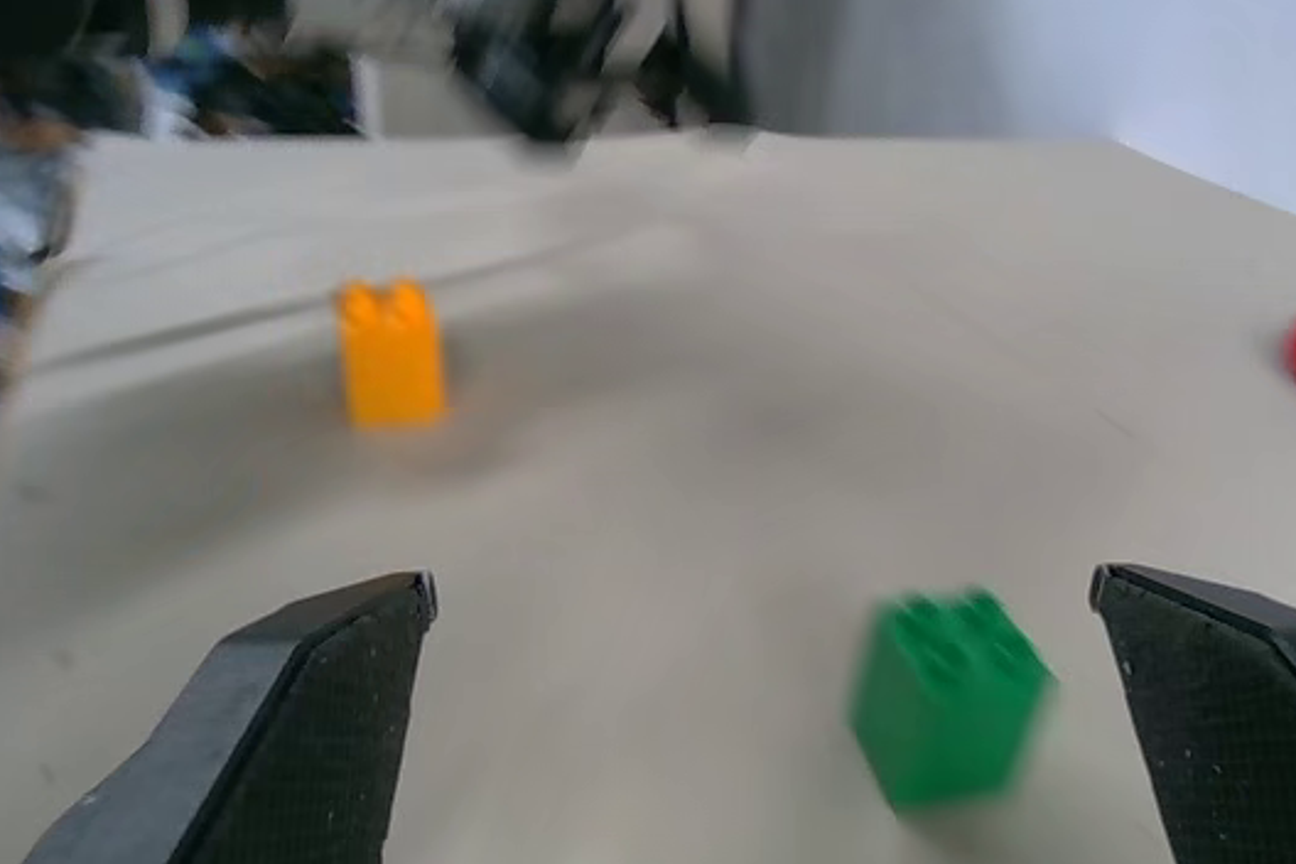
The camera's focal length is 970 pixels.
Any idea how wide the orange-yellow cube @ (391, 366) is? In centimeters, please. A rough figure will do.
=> The orange-yellow cube @ (391, 366): about 3 centimeters.
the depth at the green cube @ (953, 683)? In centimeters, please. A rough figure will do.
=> The camera is 20 centimeters from the green cube @ (953, 683).
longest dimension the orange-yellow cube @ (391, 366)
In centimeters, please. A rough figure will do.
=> 4 centimeters, roughly.
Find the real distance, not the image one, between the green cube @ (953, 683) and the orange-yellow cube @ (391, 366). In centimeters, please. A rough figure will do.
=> Straight line: 21 centimeters.
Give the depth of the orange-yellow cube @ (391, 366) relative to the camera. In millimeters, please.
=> 308 millimeters.
